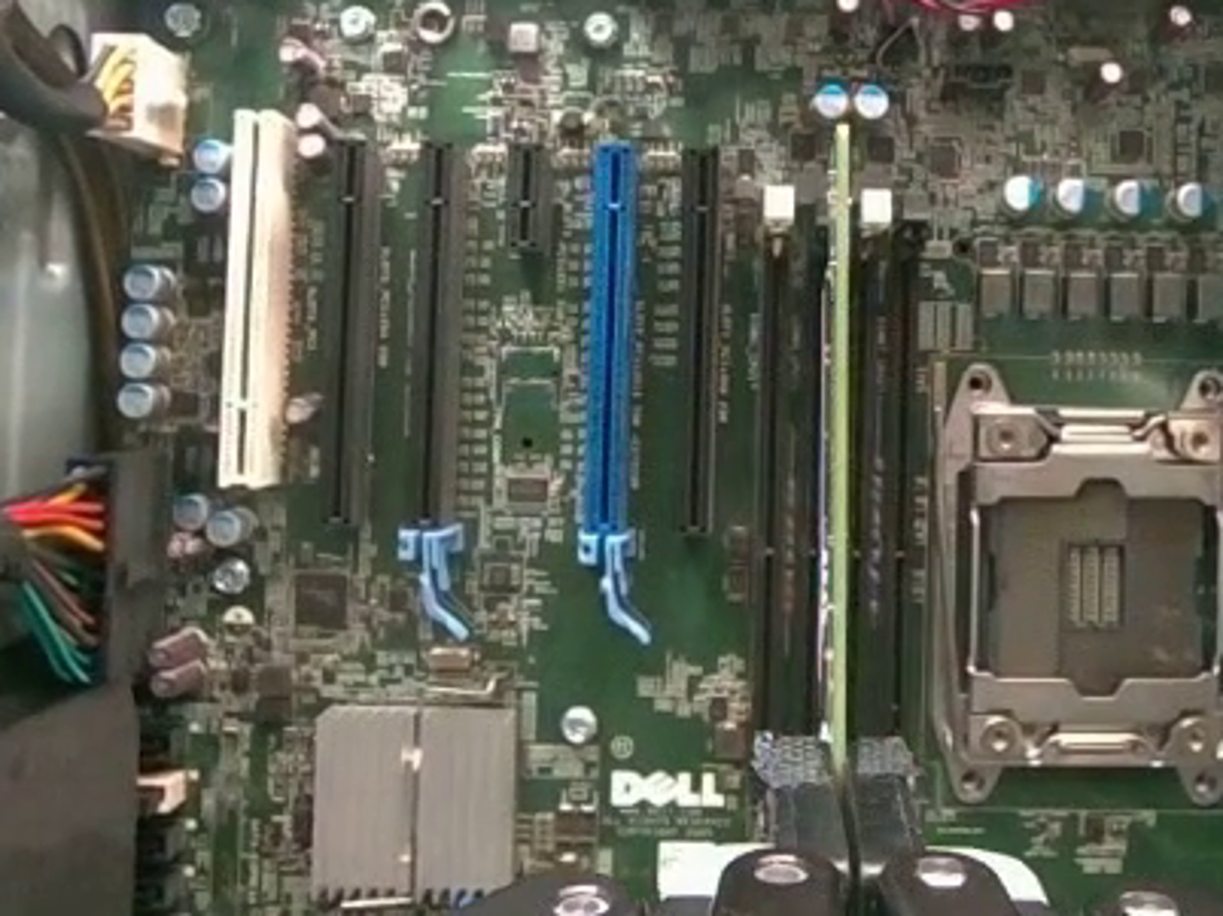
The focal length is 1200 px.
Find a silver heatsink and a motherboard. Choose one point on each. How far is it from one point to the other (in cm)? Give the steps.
Silver heatsink: at (415, 795), depth ≈ 27.2 cm
Motherboard: at (509, 494), depth ≈ 28.2 cm
Difference across the image ≈ 7.0 cm
Depth difference = 28.2 − 27.2 = 1.0 cm
Total distance = √(difference across the image² + depth difference²) = √(7.0² + 1.0²) = 7.1 cm
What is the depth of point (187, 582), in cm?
27.9
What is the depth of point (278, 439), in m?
0.278
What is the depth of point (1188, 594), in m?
0.284
